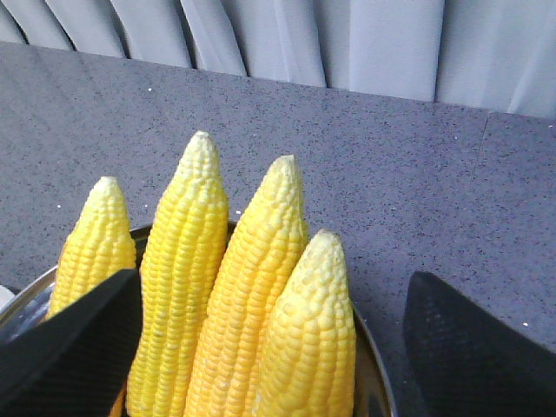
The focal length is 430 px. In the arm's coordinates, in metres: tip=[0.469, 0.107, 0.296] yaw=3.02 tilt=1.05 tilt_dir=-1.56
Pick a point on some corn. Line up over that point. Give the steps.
Corn: pixel (186, 245)
Going straight down, the gripper lands at: (311, 378)
Error right in the image ≈ -0.060 m
Error up in the image ≈ 0.065 m
Image right, in the arm's axes = (cos(yaw), sin(yaw)) = (cos(3.02), sin(3.02)) = (-0.993, 0.121)
Image up, in the arm's axes = (-sin(yaw), cos(yaw)) = (-0.121, -0.993)
Move = error right × image right + error up × image up = -0.060 × (-0.993, 0.121) + 0.065 × (-0.121, -0.993) = (0.052, -0.072) m
Target = tip + move = (0.469, 0.107) + (0.052, -0.072) = (0.521, 0.035) m
Distance to move = √(0.052² + (-0.072)²) = 0.089 m
Already lined up (within 0.02 m)? 0.089 ≥ 0.02, so no
